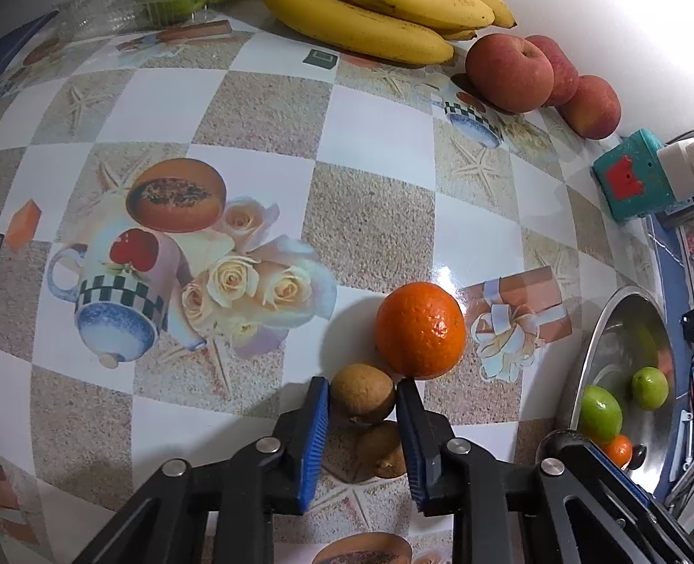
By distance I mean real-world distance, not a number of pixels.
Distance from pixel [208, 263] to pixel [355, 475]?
Around 0.12 m.
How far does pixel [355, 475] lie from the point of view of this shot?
Around 0.12 m.
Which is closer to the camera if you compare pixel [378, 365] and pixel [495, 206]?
Pixel [378, 365].
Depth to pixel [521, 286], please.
Around 0.17 m.
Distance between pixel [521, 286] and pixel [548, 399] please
Around 0.08 m.
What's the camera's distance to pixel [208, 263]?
Around 0.13 m.
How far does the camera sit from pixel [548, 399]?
Around 0.16 m.
